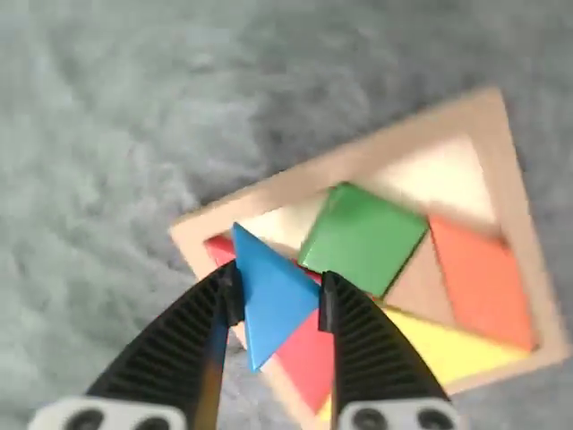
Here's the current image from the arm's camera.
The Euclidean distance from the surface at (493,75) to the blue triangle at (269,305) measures 4.0 in.
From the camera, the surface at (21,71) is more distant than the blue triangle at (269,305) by 0.8 in.
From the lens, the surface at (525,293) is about 6.1 in away.
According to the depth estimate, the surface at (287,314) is 4.8 in from the camera.
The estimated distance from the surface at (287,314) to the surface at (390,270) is 2.0 in.
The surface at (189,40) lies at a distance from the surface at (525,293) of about 6.0 in.
